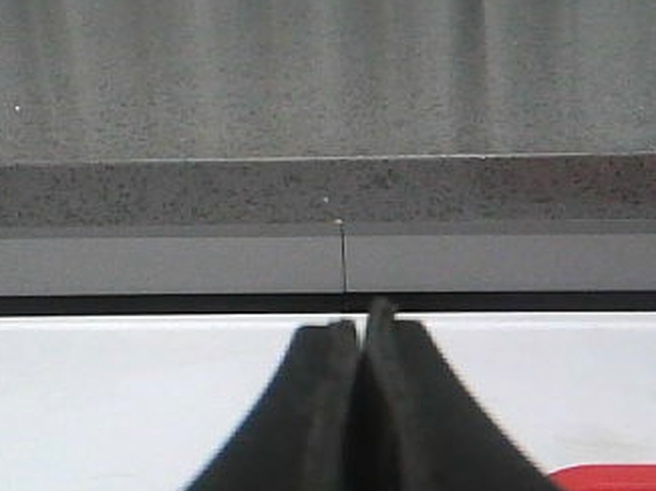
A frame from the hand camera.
[request] Taking depth into account, what's the distance between the spot at (361, 373) and the spot at (107, 471) in metres? Roughly is fine.
[reply] roughly 0.37 m
[request] How far away from the viewer does the spot at (578, 437) sit in metres? Roughly is fine.
[reply] roughly 0.47 m
[request] closest to cam between the spot at (361, 373) and the spot at (107, 471)?
[reply] the spot at (361, 373)
[request] Guess how far the spot at (264, 345) is from the lens. Give it in metres. Roughly is fine.
[reply] roughly 0.56 m
[request] I'd like the distance from the camera to the spot at (377, 246). Give it in metres. Roughly is fine.
[reply] roughly 0.57 m
[request] the depth at the spot at (133, 369) in metres? Roughly is fine.
[reply] roughly 0.54 m
